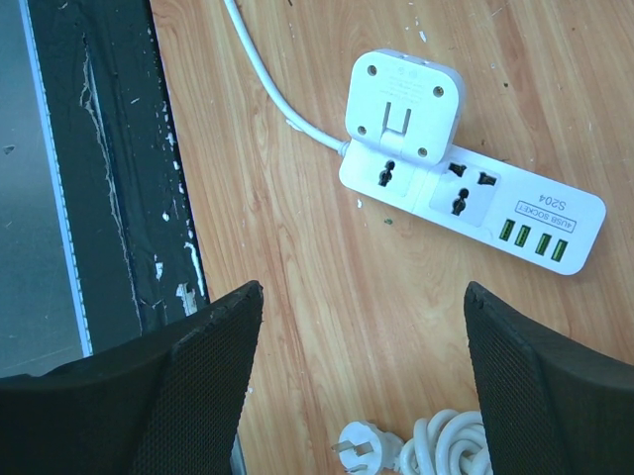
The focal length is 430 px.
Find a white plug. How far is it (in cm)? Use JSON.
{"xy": [367, 447], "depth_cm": 27.3}
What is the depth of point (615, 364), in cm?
7.8
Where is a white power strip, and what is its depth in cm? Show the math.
Location: (536, 218)
Edge pixels: (347, 107), (605, 212)
Size in the image = √((605 − 347)² + (212 − 107)²) = 279 px
Physical size ≈ 15.9 cm
Distance = focal length × physical size / size in the image = 430 × 15.9 / 279 = 24.5 cm
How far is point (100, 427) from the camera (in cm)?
6.3
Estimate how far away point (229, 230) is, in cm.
33.2
